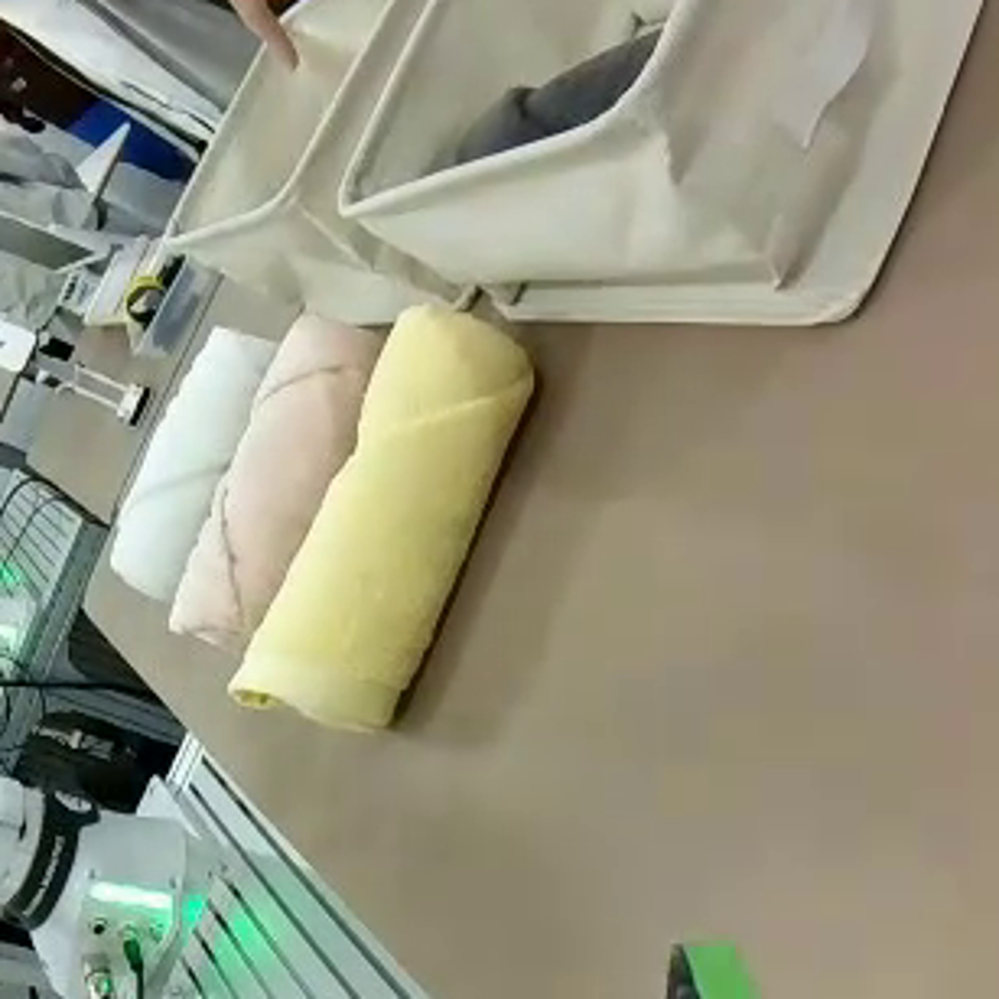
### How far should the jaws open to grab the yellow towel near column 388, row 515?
7.7 cm

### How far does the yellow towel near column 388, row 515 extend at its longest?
21.0 cm

